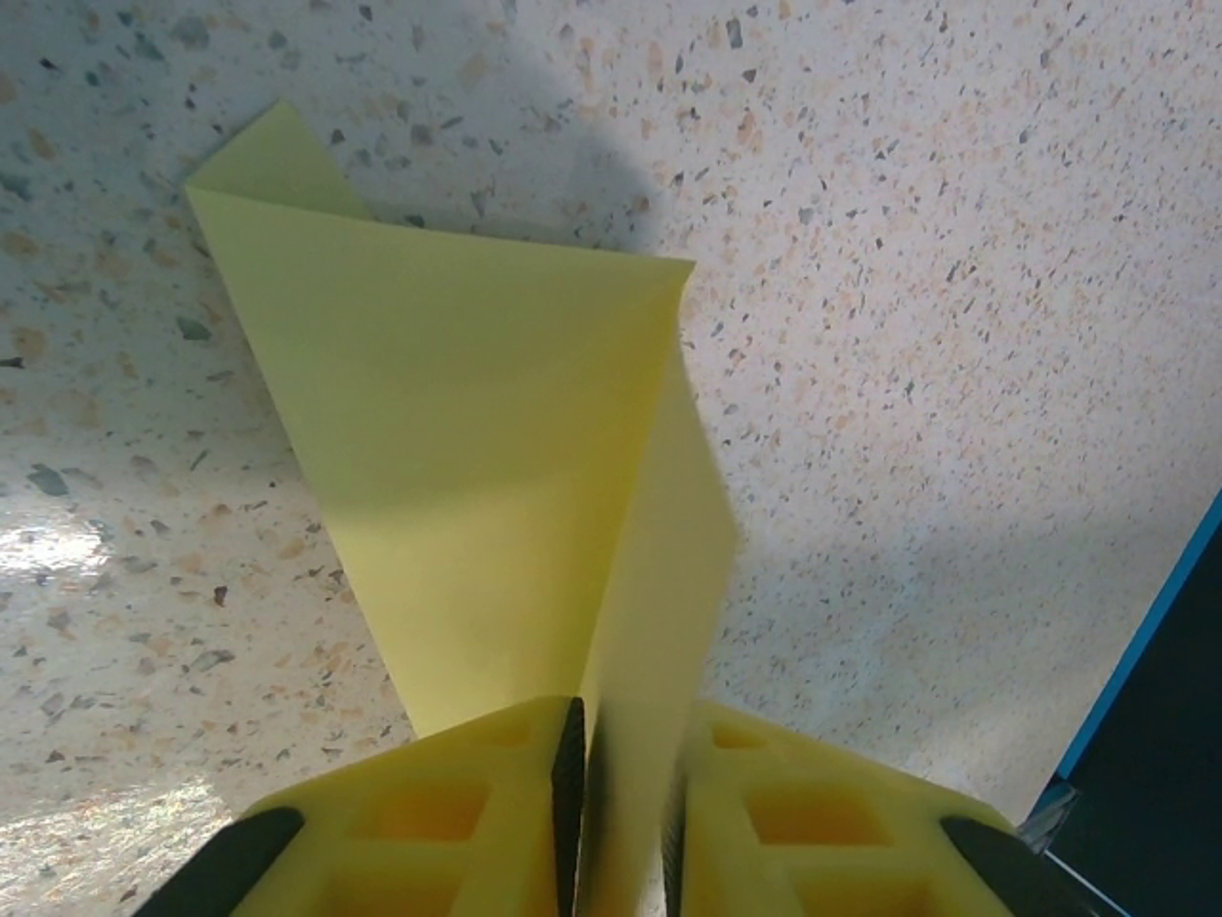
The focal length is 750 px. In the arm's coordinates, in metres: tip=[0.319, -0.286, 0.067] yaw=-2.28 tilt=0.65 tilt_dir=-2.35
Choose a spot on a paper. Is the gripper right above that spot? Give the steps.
Paper: pixel (482, 396)
Spot straight below the gripper: (438, 531)
Offset right in the image ≈ 0.010 m
Offset up in the image ≈ 0.023 m
Image right, in the arm's axes = (cos(yaw), sin(yaw)) = (cos(-2.28), sin(-2.28)) = (-0.651, -0.759)
Image up, in the arm's axes = (-sin(yaw), cos(yaw)) = (0.759, -0.651)
Move = offset right × image right + offset up × image up = 0.010 × (-0.651, -0.759) + 0.023 × (0.759, -0.651) = (0.011, -0.023) m
Goal = tip + move = (0.319, -0.286) + (0.011, -0.023) = (0.330, -0.309) m
Distance to move = √(0.011² + (-0.023)²) = 0.025 m
Lined up (within 0.02 m)? 0.025 ≥ 0.02, so no
